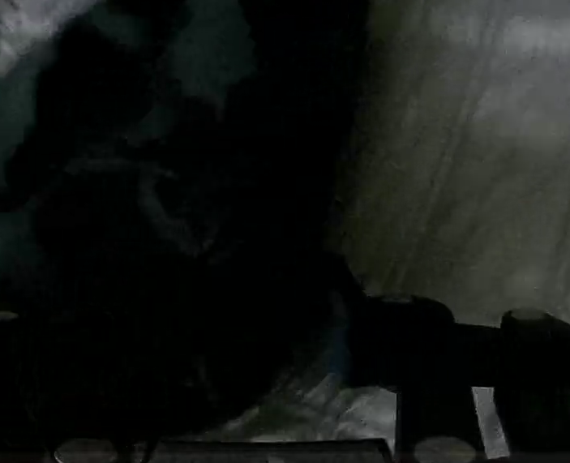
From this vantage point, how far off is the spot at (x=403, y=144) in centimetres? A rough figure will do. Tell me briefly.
The depth of the spot at (x=403, y=144) is 19 cm.
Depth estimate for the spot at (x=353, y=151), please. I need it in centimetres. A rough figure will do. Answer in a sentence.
The z-distance from the camera to the spot at (x=353, y=151) is 20 cm.
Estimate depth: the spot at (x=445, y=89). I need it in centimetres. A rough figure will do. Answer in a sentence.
By my estimate, the spot at (x=445, y=89) is 20 cm from the camera.
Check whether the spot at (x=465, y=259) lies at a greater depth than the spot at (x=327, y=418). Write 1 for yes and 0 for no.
1
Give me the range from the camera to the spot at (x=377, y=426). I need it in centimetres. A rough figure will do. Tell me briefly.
The spot at (x=377, y=426) is at a depth of 13 cm.
